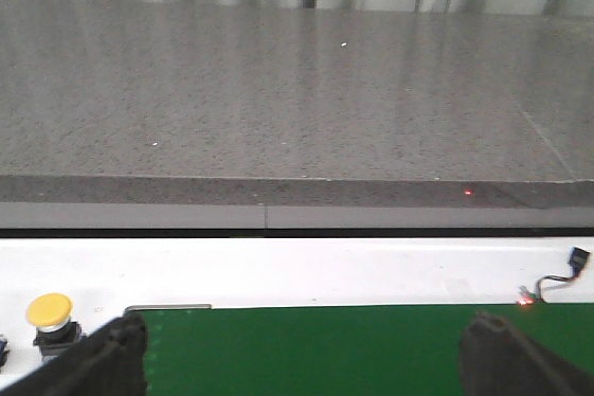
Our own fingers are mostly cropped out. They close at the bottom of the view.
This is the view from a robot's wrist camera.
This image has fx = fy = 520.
Am I supposed to move up or down in my camera frame to point at the long green conveyor belt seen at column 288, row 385?
[A] up [B] down
B
The long green conveyor belt sits on which side of the fingers, left or right?
[A] right [B] left
B
What advance is still needed to bring the fingertips level with the long green conveyor belt?
[A] 469 mm [B] 262 mm
B
